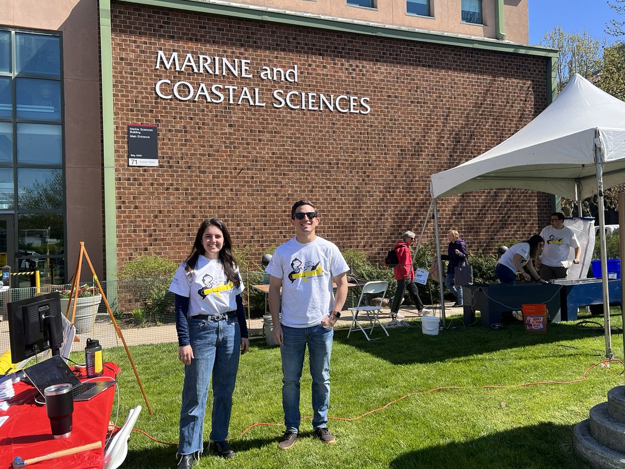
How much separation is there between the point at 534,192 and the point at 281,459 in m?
13.6

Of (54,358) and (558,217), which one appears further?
(558,217)

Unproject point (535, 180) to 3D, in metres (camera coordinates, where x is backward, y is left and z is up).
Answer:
(-11.12, -4.80, 1.16)

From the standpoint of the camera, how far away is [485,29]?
50.5 ft

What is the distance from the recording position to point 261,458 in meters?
4.12

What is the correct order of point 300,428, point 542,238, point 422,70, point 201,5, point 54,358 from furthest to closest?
point 422,70 → point 201,5 → point 542,238 → point 300,428 → point 54,358

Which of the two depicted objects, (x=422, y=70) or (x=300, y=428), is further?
(x=422, y=70)

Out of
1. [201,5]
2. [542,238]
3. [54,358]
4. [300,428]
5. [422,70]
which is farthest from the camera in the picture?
[422,70]

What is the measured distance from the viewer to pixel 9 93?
39.1 feet

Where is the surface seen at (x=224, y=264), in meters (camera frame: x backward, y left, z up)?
(-4.14, 0.70, -0.24)

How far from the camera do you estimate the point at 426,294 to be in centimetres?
1281

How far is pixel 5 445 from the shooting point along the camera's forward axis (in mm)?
2622

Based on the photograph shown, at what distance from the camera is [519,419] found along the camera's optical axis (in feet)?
15.3

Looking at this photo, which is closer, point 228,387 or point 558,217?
point 228,387

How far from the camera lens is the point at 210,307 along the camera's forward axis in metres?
3.93

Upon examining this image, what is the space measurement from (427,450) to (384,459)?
1.21 ft

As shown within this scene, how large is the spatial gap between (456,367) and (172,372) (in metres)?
3.66

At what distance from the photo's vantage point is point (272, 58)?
12.7 meters

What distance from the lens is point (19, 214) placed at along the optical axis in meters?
12.0

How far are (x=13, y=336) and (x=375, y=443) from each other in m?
2.85

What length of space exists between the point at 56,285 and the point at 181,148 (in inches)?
155

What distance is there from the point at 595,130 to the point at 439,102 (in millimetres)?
8151

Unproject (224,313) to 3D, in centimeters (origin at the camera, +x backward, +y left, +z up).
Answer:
(-405, 69, -61)
